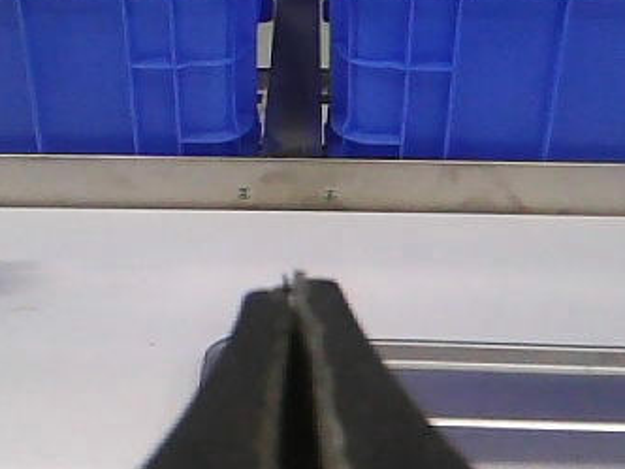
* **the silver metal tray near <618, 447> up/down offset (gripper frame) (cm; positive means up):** -20.5
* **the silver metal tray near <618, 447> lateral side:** right
